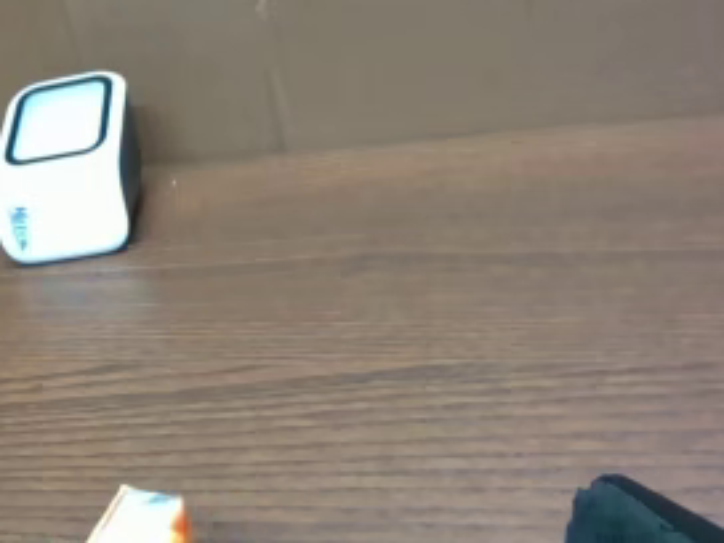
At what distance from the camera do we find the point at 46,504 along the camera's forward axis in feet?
1.189

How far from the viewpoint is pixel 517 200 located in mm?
551

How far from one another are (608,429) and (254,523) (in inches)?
5.70

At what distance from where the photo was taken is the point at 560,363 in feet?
1.364

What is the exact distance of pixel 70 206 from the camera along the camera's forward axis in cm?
53.1

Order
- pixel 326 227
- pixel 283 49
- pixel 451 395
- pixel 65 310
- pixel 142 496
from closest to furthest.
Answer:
1. pixel 142 496
2. pixel 451 395
3. pixel 65 310
4. pixel 326 227
5. pixel 283 49

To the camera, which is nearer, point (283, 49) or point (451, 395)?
point (451, 395)

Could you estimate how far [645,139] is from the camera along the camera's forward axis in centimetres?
60.0

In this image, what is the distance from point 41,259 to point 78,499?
0.751 feet

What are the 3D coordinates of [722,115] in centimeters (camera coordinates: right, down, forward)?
(22.7, -10.3, 61.7)

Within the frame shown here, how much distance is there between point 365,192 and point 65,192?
19.7cm

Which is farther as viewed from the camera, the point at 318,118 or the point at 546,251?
the point at 318,118

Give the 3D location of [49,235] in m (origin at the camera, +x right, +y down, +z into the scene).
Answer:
(-0.203, -0.022, 0.538)

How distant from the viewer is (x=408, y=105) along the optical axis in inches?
25.00

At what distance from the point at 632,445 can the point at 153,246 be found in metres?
0.313

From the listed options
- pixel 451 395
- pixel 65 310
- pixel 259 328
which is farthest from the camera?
pixel 65 310

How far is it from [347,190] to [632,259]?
0.187 metres

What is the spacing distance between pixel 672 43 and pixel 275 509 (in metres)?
0.410

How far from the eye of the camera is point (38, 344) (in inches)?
18.50

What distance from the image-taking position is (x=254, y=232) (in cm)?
55.4

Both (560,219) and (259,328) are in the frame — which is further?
(560,219)

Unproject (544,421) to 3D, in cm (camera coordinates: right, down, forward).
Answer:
(7.1, 6.0, 38.4)

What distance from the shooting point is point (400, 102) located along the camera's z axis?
24.95 inches
